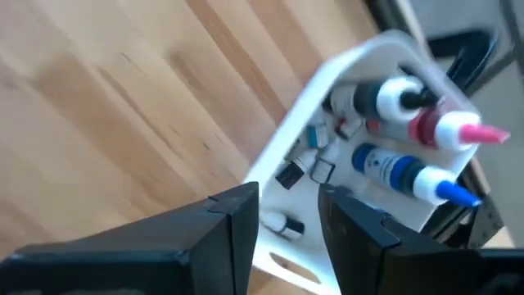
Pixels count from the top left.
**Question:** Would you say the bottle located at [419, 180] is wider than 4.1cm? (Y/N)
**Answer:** N

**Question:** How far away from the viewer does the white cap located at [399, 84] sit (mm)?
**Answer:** about 193mm

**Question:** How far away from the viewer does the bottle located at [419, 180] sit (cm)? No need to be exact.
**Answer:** about 20cm

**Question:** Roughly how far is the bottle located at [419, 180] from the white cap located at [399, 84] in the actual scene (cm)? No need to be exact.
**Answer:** about 8cm

